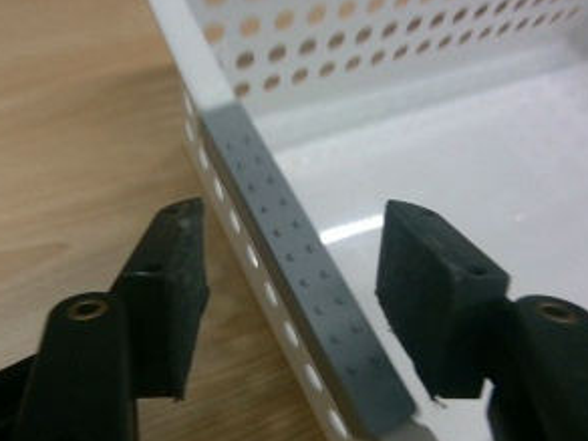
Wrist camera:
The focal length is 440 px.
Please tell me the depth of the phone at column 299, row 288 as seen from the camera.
I'd need a view that shows the phone, and this one doesn't.
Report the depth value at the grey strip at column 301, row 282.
That's 3.4 inches.
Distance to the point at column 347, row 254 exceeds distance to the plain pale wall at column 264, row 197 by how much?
I can't see the plain pale wall here.
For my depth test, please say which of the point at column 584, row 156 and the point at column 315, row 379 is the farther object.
The point at column 584, row 156, by depth.
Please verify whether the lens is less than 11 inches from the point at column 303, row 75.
Yes
